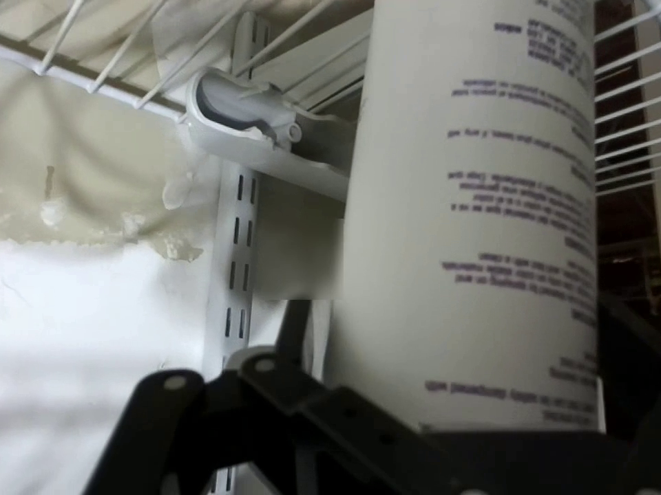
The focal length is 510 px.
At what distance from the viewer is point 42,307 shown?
29.0cm

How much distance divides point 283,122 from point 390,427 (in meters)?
0.22

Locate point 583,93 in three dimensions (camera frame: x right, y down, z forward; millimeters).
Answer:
(71, -44, 140)

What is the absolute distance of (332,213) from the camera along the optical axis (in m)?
0.42

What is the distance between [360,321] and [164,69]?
0.21 m

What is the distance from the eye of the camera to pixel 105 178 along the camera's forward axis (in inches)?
12.61

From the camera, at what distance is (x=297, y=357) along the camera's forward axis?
0.13 meters

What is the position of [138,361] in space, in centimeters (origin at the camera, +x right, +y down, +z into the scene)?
(-11.8, 7.1, 31.7)

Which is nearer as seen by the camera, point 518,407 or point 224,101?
point 518,407

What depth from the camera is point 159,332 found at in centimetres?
32.7

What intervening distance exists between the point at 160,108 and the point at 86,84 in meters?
0.04

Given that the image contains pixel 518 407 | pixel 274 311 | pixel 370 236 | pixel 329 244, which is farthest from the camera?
pixel 329 244

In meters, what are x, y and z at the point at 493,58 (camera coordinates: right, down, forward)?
(0.043, -0.050, 0.132)

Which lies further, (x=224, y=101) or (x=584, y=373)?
(x=224, y=101)

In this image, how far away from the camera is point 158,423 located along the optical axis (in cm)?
9.6

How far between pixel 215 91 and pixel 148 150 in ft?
0.33

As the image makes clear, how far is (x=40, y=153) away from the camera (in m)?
0.30

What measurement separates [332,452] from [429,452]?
1.9cm

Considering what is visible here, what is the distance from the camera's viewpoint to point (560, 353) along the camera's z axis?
0.11 m

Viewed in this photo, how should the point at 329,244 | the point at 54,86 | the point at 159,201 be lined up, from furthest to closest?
the point at 329,244 > the point at 159,201 > the point at 54,86

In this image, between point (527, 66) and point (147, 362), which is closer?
point (527, 66)

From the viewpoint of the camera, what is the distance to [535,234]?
119 millimetres

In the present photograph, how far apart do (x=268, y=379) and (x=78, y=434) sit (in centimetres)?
23.6
